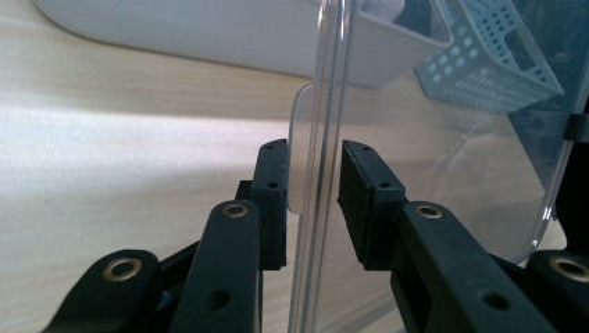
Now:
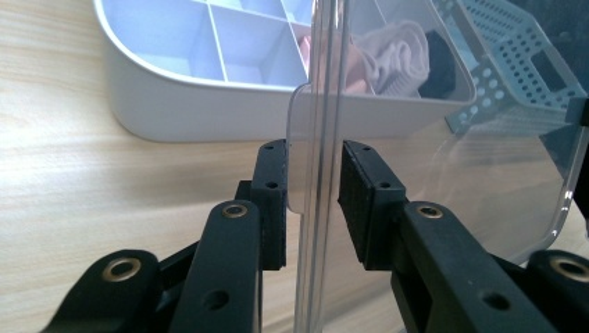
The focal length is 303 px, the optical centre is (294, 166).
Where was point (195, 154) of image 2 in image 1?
[133, 62]
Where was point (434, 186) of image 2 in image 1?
[402, 104]
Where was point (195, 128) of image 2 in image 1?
[129, 19]
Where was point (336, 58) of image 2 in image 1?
moved
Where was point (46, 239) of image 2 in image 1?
out of view
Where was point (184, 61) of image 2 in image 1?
out of view
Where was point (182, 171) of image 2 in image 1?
[115, 76]
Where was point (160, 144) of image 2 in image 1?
[88, 43]
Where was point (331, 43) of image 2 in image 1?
moved
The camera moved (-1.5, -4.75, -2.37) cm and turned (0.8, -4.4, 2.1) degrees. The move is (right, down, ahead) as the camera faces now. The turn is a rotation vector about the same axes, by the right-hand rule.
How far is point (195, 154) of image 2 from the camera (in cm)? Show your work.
Same point in image 1: (133, 62)
Lens distortion: small
Without the rotation = (133, 62) rotated by (-0.8, 4.4, -2.1) degrees = (159, 76)
Disparity in y = 76 - 154 = -78 px
Pixels from centre = 76 - 166 = -90 px
Depth = (focal length · move down - pixels from centre · move ahead) / disparity = (303 · (-4.75) - (-90) · (-2.37)) / (-78) = (-1439.25 - 213.3) / (-78) = -1652.55 / (-78) = 21.2 cm
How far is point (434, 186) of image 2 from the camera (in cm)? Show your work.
Same point in image 1: (402, 104)
Lens distortion: small
Without the rotation = (402, 104) rotated by (-0.8, 4.4, -2.1) degrees = (426, 102)
Disparity in y = 102 - 186 = -84 px
Pixels from centre = 102 - 166 = -64 px
Depth = (focal length · move down - pixels from centre · move ahead) / disparity = (303 · (-4.75) - (-64) · (-2.37)) / (-84) = (-1439.25 - 151.68) / (-84) = -1590.93 / (-84) = 18.9 cm
